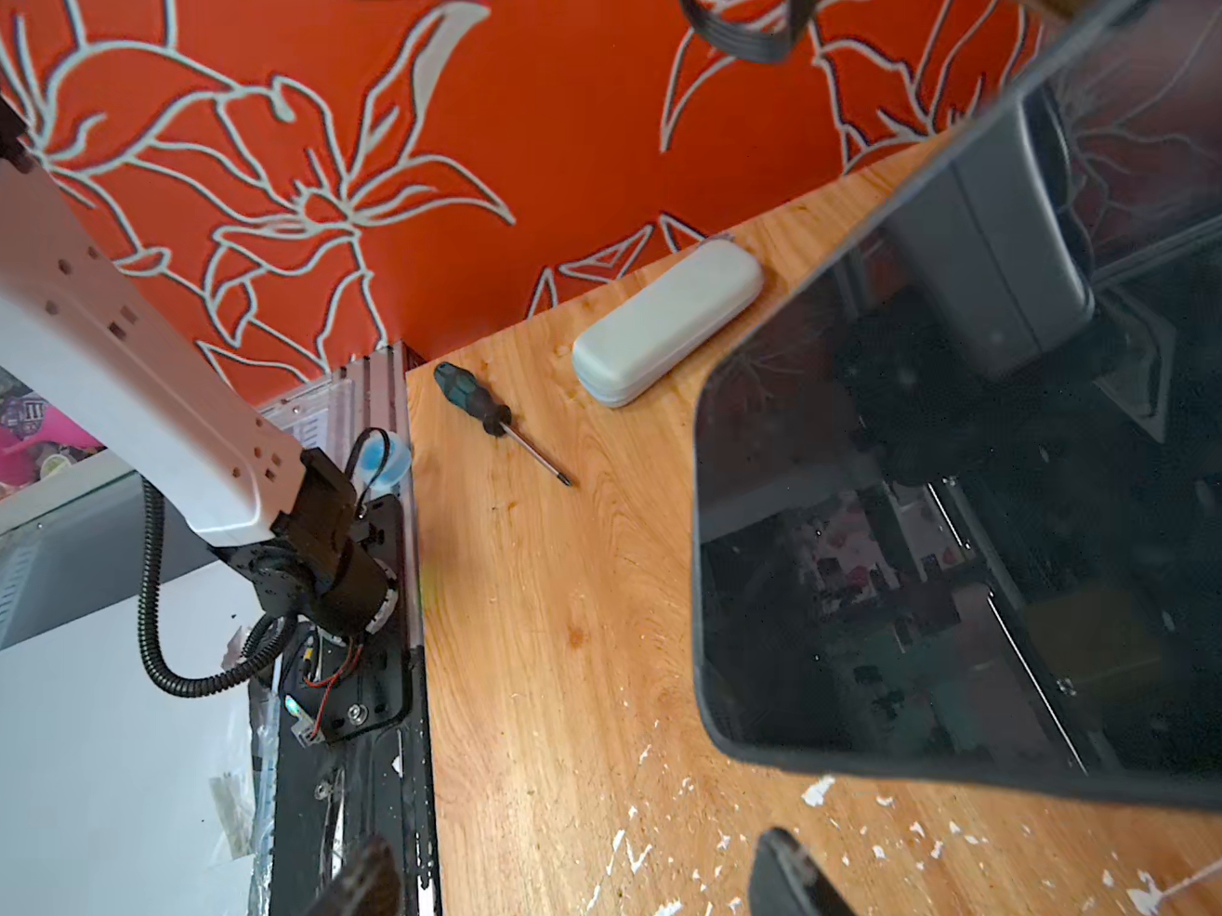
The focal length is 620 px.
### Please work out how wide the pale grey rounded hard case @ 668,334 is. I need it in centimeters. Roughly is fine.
7 cm or so.

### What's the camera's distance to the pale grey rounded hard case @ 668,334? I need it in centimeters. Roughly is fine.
The pale grey rounded hard case @ 668,334 sits about 52 cm away.

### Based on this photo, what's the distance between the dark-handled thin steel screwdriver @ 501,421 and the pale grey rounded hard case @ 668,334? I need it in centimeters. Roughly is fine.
Around 16 cm, point to point.

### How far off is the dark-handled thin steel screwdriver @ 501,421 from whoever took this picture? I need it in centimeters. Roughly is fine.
I'd say 57 cm.

